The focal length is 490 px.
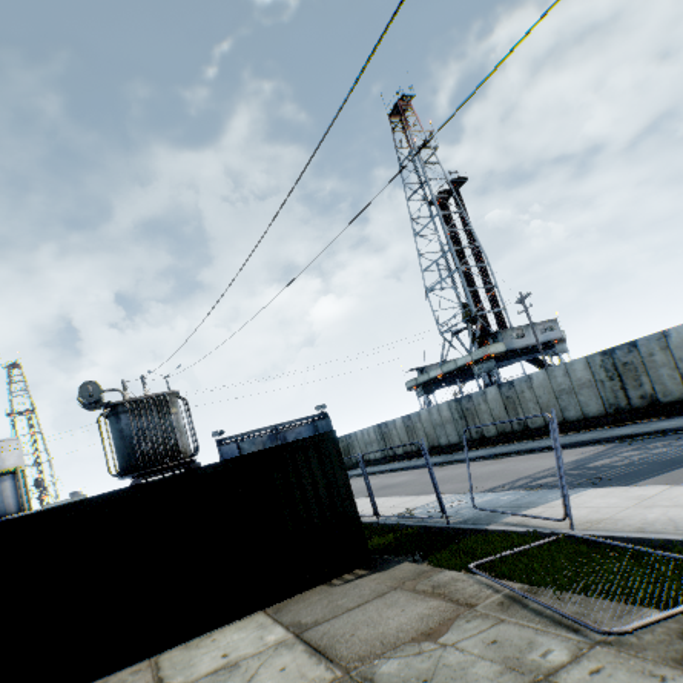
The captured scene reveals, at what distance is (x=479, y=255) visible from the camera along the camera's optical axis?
2006 inches

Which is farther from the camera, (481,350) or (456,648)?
(481,350)

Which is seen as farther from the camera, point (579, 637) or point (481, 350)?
point (481, 350)

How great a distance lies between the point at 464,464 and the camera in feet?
85.9

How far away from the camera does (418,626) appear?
6.44 m

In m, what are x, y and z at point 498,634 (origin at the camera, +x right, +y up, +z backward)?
(1.84, -3.48, -5.61)

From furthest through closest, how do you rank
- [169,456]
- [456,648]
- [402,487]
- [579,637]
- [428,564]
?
[402,487] > [169,456] > [428,564] > [456,648] > [579,637]

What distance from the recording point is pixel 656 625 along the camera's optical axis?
193 inches

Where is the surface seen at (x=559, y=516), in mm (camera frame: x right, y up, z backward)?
(4467, -3642, -9955)

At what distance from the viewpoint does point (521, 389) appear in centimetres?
2704

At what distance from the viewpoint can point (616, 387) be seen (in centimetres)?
2217

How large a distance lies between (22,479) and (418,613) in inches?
2122

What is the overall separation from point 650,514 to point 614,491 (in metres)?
2.33

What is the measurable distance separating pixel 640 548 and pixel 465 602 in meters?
2.63

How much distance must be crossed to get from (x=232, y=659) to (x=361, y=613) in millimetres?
2084

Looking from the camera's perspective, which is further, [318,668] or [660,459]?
[660,459]

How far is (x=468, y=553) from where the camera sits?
30.4 feet

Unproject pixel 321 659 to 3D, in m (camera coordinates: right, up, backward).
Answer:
(-0.27, -4.26, -6.26)

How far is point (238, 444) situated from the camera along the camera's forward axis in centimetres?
4339

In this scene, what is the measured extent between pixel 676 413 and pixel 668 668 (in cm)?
1911

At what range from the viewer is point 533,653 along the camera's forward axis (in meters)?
5.00

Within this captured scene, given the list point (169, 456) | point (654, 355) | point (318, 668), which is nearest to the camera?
point (318, 668)

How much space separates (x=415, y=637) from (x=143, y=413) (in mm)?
15004
